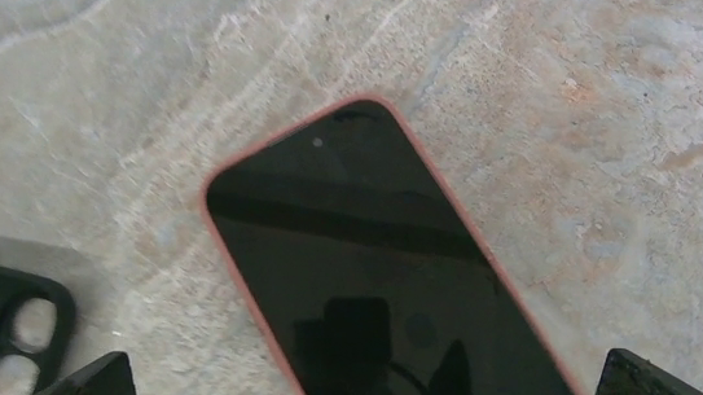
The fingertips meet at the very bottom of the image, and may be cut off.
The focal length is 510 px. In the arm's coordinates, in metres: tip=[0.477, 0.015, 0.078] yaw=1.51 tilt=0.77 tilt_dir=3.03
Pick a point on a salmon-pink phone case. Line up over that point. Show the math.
Salmon-pink phone case: pixel (411, 324)
Going straight down, the gripper lands at: (358, 370)
Error right in the picture ~ 0.016 m
Error up in the picture ~ 0.014 m
Picture right, in the arm's axes = (cos(yaw), sin(yaw)) = (cos(1.51), sin(1.51)) = (0.061, 0.998)
Picture up, in the arm's axes = (-sin(yaw), cos(yaw)) = (-0.998, 0.061)
Move = error right * picture right + error up * picture up = 0.016 * (0.061, 0.998) + 0.014 * (-0.998, 0.061) = (-0.013, 0.017) m
New position = tip + move = (0.477, 0.015) + (-0.013, 0.017) = (0.464, 0.032) m
Length of the move = sqrt((-0.013)**2 + 0.017**2) = 0.021 m
Lined up to begin with (within 0.02 m)? 0.021 >= 0.02, so no
